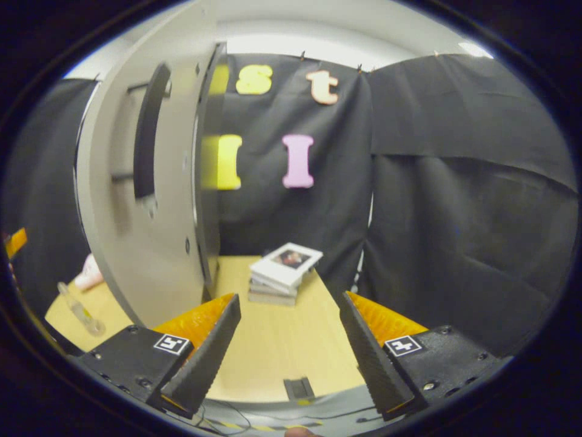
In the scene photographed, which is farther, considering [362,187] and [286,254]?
[362,187]

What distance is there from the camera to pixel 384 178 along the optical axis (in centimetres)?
80.0

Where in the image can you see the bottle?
(79, 309)

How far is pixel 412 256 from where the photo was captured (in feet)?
2.299

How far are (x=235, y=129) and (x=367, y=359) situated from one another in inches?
36.13

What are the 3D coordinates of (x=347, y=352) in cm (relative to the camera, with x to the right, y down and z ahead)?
(14.0, 36.9, 35.6)

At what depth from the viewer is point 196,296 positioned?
369mm

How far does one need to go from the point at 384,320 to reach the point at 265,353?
407 mm

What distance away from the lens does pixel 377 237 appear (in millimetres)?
890

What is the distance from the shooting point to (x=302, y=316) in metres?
0.490

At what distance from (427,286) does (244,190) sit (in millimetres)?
920

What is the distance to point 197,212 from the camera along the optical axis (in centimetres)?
40.6

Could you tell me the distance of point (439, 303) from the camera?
55.5 cm

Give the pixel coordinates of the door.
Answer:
(143, 200)

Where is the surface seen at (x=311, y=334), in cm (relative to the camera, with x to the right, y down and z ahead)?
(5.5, 34.1, 42.2)

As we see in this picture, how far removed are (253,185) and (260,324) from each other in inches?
24.41

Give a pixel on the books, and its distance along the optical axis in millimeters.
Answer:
[284, 273], 547 millimeters

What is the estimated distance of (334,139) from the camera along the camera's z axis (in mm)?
823

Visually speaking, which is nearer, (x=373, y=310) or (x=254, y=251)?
(x=373, y=310)

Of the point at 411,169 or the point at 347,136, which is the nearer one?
the point at 411,169
